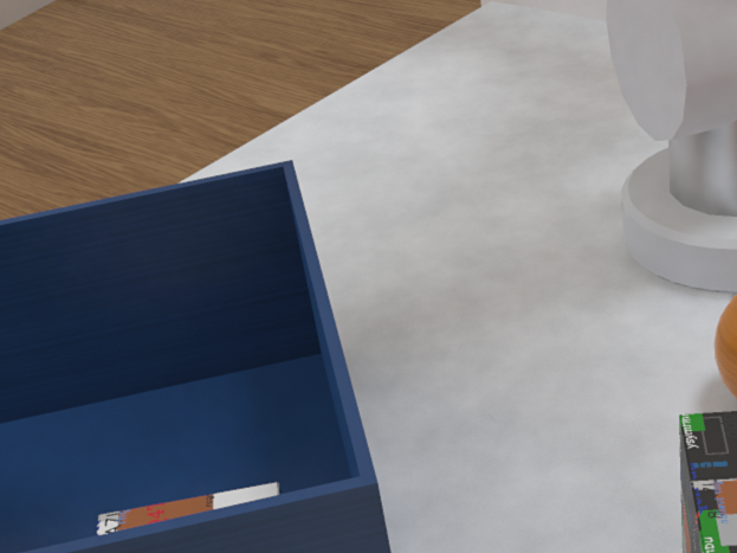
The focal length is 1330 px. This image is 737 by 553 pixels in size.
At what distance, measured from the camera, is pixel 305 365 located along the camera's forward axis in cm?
72.9

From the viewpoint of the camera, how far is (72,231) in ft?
2.211

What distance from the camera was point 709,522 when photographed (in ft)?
1.520

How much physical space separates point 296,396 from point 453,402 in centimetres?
8.5

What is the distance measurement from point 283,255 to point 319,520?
0.258 meters

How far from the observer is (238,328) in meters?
0.719

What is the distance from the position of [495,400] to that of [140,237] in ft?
0.656

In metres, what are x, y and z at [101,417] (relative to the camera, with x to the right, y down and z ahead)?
(-0.144, 0.076, 0.716)

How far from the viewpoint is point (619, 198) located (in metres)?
0.837

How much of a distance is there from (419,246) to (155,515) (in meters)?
0.288

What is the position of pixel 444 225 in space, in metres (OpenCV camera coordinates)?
(0.048, -0.032, 0.841)

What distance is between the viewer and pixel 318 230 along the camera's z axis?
2.819 feet

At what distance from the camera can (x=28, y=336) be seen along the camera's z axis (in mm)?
701

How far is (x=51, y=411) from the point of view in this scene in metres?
0.726

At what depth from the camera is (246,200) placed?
681 mm

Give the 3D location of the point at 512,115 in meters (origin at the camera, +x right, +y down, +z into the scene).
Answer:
(0.104, -0.116, 0.959)
